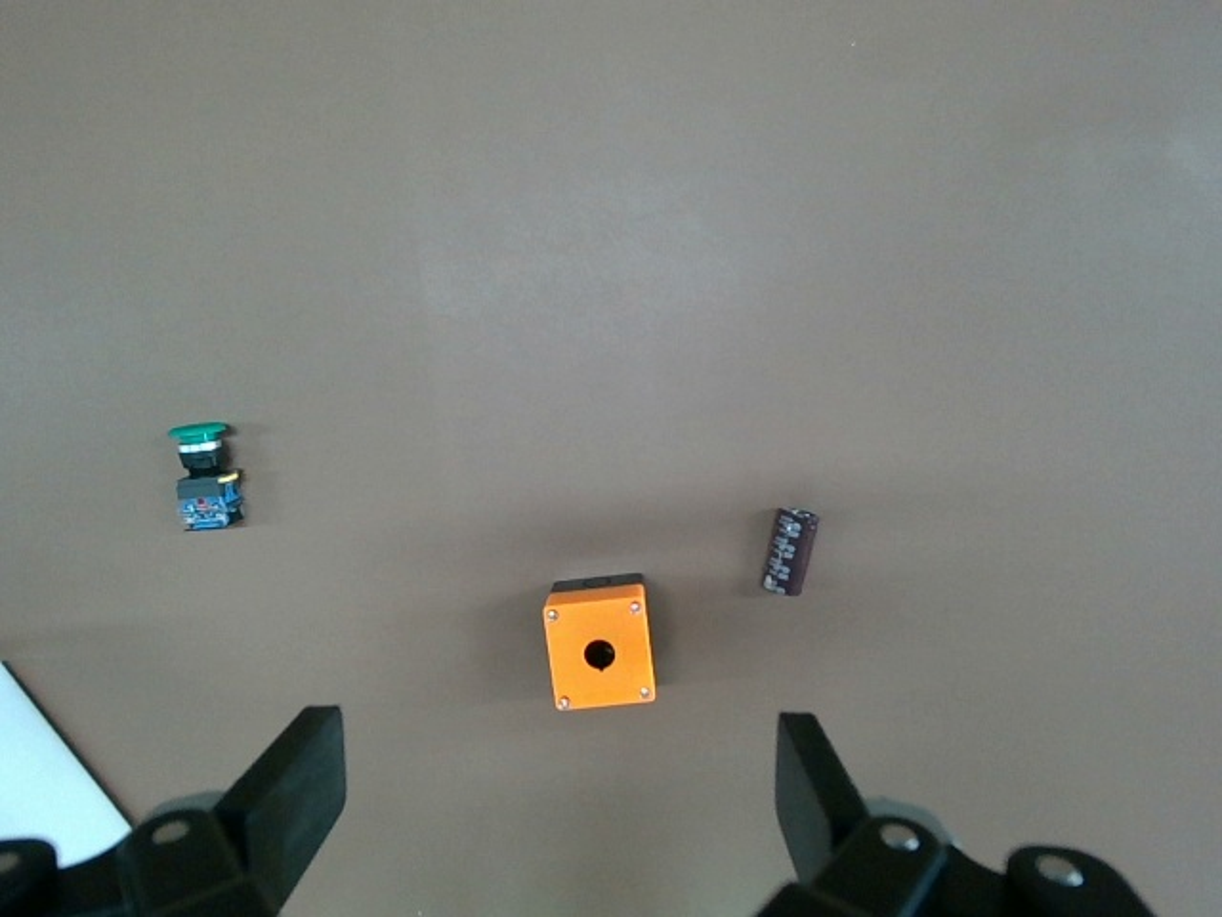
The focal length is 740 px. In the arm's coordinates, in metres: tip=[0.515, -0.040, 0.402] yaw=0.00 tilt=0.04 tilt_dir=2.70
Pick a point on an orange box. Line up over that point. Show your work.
Orange box: pixel (596, 619)
Where the gripper would land: (616, 486)
Offset right in the picture ≈ -0.014 m
Offset up in the picture ≈ -0.087 m
Picture right, in the arm's axes = (cos(yaw), sin(yaw)) = (cos(0.00), sin(0.00)) = (1.000, 0.000)
Picture up, in the arm's axes = (-sin(yaw), cos(yaw)) = (0.000, 1.000)
Move = offset right × picture right + offset up × picture up = -0.014 × (1.000, 0.000) + (-0.087) × (0.000, 1.000) = (-0.014, -0.087) m
Target = tip + move = (0.515, -0.040) + (-0.014, -0.087) = (0.501, -0.127) m
Distance to move = √((-0.014)² + (-0.087)²) = 0.088 m
Already lined up (within 0.02 m)? 0.088 ≥ 0.02, so no
